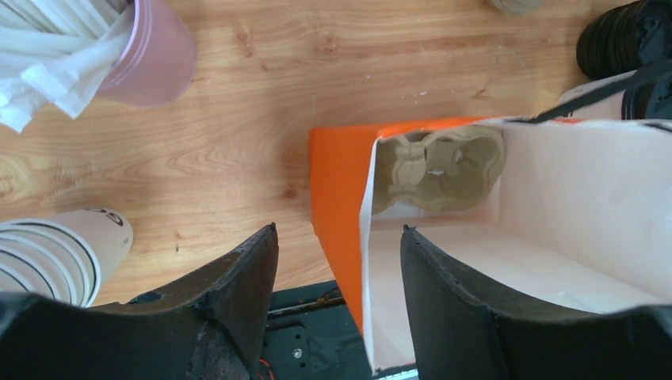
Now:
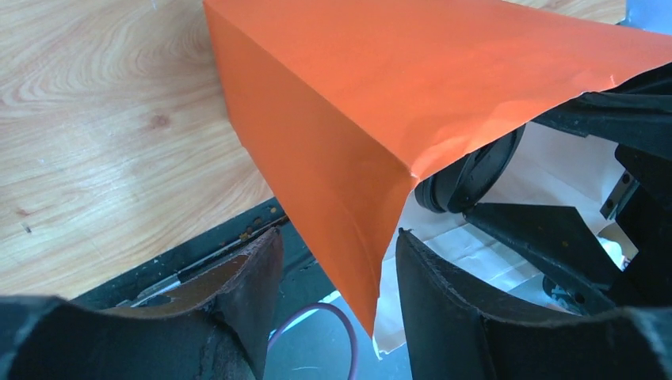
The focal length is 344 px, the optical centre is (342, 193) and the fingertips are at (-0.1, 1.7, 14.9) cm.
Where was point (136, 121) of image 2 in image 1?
[273, 190]
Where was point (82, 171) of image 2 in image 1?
[225, 217]
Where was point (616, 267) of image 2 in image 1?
out of view
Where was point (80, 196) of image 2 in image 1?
[217, 234]
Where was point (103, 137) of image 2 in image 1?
[248, 196]
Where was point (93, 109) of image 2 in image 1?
[249, 175]
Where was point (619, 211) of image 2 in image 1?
out of view
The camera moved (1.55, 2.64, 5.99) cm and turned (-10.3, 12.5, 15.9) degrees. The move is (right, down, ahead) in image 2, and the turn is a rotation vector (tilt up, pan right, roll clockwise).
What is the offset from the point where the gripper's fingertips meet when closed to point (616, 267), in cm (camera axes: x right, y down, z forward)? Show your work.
Same point in image 1: out of view, so can't triangulate
Estimated depth: about 19.2 cm
Right of the camera: about 15.6 cm
Down from the camera: about 4.2 cm
Offset = (right, down, depth) - fingertips = (15.6, 4.2, 19.2) - (-0.1, 1.7, 14.9) = (15.7, 2.5, 4.3) cm
Between the fingers? no
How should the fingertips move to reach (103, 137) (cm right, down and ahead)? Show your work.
Same point in image 1: (248, 196)
Lens distortion: too large to triangulate
Estimated depth: about 29.3 cm
Right of the camera: about -20.6 cm
Down from the camera: about -4.8 cm
Offset = (right, down, depth) - fingertips = (-20.6, -4.8, 29.3) - (-0.1, 1.7, 14.9) = (-20.5, -6.5, 14.4) cm
Between the fingers? no
